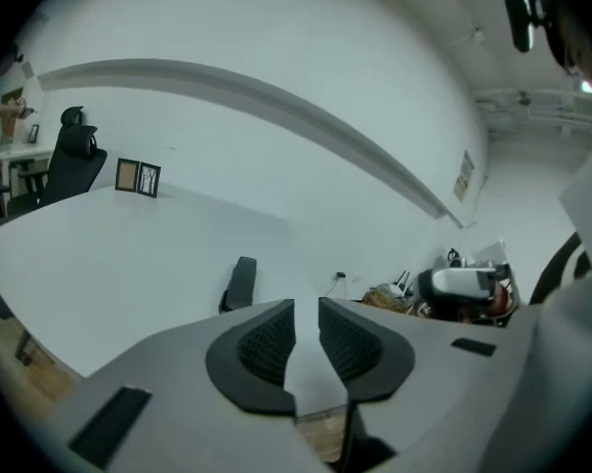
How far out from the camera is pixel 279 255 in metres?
0.567

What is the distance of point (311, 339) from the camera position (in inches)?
11.29

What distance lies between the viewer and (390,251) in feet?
4.477

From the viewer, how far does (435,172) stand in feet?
3.110

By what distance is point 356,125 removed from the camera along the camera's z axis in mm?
705

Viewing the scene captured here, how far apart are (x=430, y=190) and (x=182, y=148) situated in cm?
182.4

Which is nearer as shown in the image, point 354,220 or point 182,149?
point 182,149

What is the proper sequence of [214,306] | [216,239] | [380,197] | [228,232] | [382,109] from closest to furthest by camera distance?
1. [214,306]
2. [216,239]
3. [228,232]
4. [382,109]
5. [380,197]

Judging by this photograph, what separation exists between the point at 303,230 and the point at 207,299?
83.7 cm

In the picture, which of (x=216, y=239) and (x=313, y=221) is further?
(x=313, y=221)

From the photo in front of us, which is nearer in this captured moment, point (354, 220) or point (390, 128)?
point (390, 128)

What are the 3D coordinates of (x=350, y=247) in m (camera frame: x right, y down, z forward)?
(0.450, 0.091, 1.221)

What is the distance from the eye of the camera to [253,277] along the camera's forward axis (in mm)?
325

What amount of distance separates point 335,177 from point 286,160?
13.44 inches

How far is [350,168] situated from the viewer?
950 mm

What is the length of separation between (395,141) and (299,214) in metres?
0.811

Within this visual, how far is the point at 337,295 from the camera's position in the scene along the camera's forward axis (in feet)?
4.707

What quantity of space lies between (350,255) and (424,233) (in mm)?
987

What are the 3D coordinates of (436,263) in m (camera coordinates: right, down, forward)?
(2.036, 0.423, 1.732)

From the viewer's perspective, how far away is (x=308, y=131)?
0.805m

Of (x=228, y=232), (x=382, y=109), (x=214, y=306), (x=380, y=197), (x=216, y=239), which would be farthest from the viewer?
(x=380, y=197)

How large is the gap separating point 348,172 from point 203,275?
0.998 m

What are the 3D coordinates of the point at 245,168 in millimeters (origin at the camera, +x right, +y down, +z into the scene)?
(-298, -392, 833)
